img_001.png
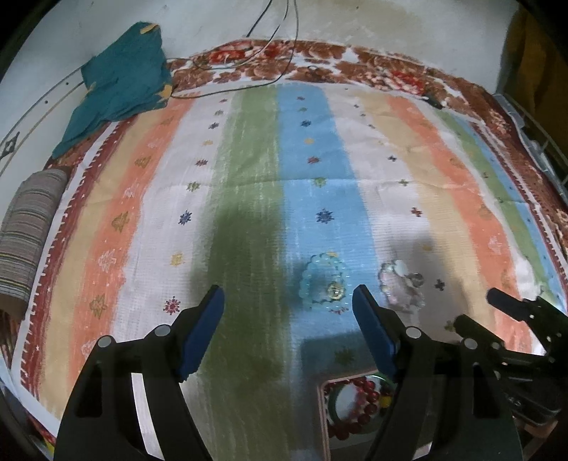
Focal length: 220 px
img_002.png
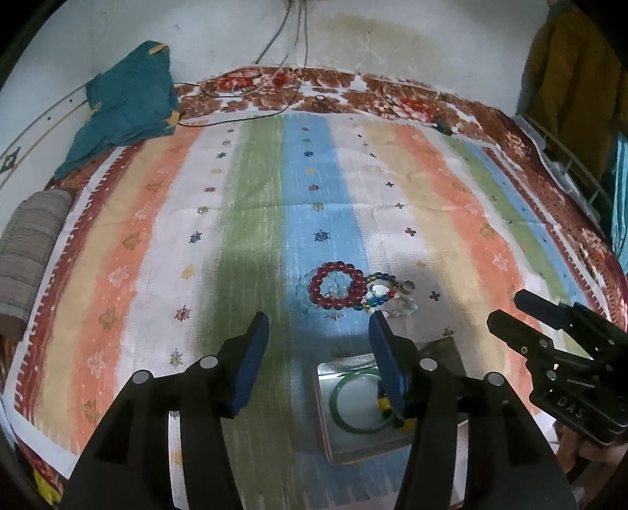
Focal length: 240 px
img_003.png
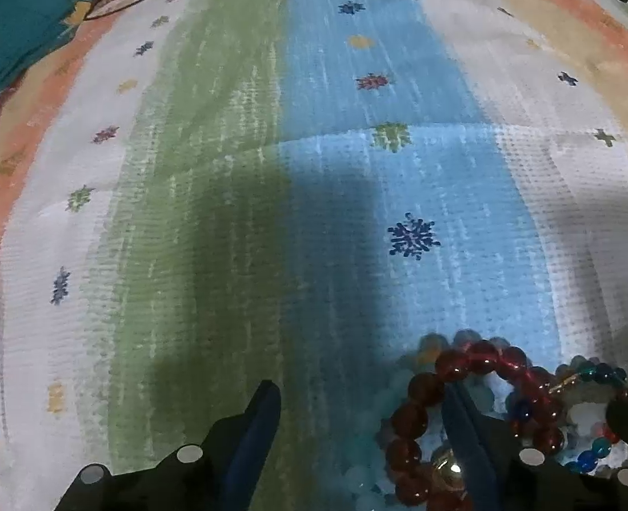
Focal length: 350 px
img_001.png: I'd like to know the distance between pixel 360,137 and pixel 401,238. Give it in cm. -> 22.5
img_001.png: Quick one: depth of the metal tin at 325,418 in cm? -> 12.0
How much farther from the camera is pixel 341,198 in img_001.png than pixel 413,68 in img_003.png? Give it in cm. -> 9.7
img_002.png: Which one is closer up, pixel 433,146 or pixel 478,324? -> pixel 478,324
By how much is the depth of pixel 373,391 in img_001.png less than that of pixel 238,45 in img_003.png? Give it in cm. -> 7.3
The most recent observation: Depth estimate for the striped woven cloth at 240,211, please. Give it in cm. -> 16.7
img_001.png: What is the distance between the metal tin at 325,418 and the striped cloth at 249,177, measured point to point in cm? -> 31.1
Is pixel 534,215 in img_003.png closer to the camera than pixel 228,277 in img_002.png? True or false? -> True
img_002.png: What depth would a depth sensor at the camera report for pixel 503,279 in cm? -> 33.7
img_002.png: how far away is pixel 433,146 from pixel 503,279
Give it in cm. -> 44.2
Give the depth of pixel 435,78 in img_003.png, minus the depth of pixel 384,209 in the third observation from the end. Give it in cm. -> -9.4
